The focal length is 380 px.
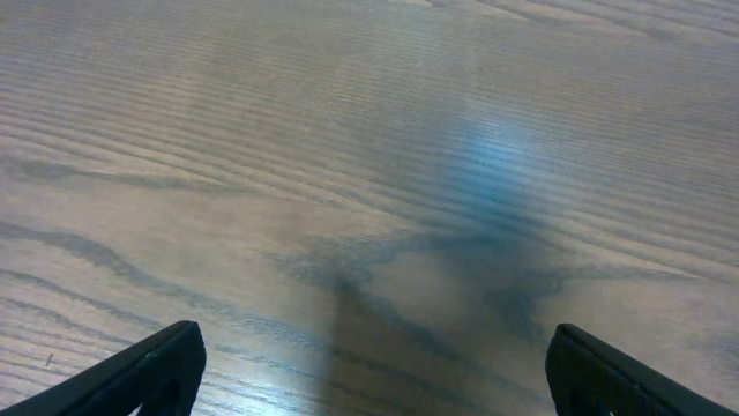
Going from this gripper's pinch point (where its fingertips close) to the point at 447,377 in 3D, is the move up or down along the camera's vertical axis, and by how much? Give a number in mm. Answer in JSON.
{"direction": "down", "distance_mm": 48}

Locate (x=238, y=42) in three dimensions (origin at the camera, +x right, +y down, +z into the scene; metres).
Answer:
(-0.098, -0.121, 0.272)

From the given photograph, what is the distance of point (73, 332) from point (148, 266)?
4.7cm

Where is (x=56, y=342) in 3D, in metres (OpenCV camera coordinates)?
(-0.162, 0.069, 0.190)

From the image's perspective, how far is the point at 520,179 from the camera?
223 millimetres

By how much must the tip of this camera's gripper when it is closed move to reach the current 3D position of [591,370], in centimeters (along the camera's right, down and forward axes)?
(4.6, 0.0, -1.9)

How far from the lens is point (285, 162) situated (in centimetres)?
23.1

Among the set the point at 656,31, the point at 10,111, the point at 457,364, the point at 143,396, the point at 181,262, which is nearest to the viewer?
the point at 143,396

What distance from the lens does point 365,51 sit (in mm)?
266

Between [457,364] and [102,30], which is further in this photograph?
[102,30]

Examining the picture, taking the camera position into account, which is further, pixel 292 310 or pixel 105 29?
pixel 105 29

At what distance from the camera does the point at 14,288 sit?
0.20 meters

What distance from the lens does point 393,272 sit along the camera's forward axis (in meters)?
0.20

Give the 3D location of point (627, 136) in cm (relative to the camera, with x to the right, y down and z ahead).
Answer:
(16.0, -4.5, 23.4)

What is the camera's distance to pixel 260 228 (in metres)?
0.21

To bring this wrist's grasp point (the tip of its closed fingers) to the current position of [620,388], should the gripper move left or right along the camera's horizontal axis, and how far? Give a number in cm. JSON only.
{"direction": "right", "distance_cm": 4.6}

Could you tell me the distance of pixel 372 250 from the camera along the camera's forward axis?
0.21 metres

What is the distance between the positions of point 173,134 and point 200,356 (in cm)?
18.8

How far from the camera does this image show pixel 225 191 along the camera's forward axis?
8.79 inches

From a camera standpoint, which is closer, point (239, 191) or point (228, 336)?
point (228, 336)

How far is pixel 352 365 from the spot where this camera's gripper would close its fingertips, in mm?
100

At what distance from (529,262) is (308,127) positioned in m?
0.15

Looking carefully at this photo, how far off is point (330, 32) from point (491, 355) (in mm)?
238

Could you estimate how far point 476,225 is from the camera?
0.21 meters

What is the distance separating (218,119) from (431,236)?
15.6cm

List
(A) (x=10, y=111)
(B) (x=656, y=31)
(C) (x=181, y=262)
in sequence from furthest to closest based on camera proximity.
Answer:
(B) (x=656, y=31)
(A) (x=10, y=111)
(C) (x=181, y=262)

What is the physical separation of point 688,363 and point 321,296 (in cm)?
18.5
